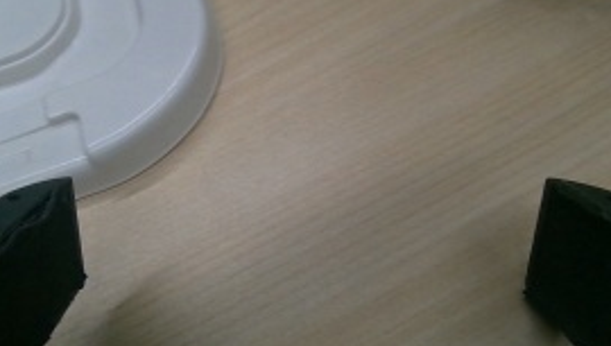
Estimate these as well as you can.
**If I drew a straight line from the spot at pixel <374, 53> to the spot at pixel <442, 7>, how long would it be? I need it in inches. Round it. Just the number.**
1

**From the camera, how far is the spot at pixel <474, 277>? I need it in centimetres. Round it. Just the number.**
11

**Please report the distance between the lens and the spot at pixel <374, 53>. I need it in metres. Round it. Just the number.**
0.13

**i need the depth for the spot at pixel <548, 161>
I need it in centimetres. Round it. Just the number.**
12

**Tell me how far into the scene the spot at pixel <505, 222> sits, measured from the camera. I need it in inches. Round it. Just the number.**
4

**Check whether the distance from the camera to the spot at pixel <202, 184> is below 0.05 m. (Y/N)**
N

